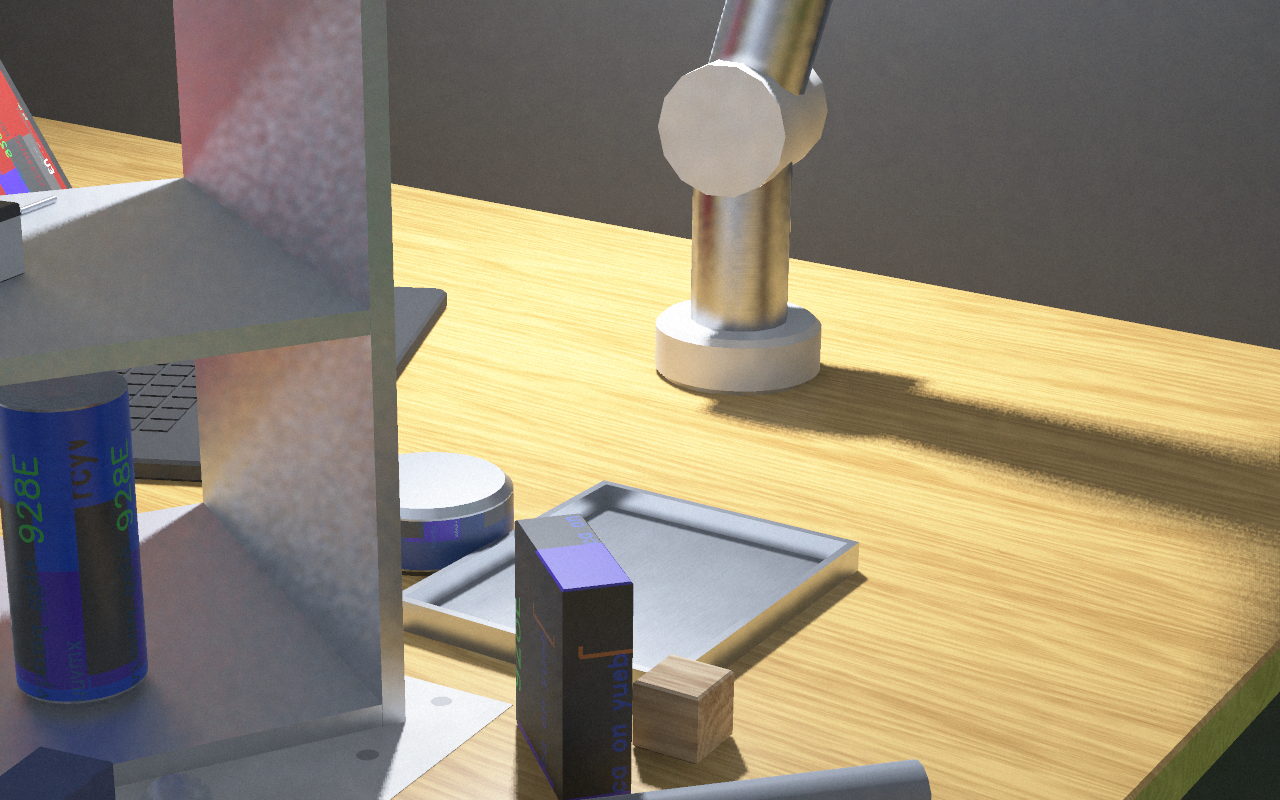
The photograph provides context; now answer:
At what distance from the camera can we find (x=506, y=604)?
3.185ft

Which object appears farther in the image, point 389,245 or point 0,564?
point 0,564

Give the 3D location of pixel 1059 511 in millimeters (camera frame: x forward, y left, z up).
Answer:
(1096, -219, -58)

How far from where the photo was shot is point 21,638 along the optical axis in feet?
2.776

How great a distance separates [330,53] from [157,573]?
299 millimetres

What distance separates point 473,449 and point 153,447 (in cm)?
17.5

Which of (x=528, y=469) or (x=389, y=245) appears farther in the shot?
(x=528, y=469)

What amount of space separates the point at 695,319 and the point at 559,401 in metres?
0.103

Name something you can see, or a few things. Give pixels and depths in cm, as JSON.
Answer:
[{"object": "block", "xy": [683, 708], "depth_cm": 83.0}, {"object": "box", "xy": [574, 656], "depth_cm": 78.3}]

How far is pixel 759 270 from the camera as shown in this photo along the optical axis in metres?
1.261

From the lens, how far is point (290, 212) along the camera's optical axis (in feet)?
2.864

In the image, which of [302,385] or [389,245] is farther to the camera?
[302,385]

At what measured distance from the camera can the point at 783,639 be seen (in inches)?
37.24

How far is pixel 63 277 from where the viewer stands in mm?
842

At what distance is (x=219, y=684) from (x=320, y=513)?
8.3cm

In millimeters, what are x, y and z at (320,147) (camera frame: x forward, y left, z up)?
(828, 126, 100)

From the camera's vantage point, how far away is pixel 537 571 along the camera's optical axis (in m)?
0.807

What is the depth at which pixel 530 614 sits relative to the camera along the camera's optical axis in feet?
2.706
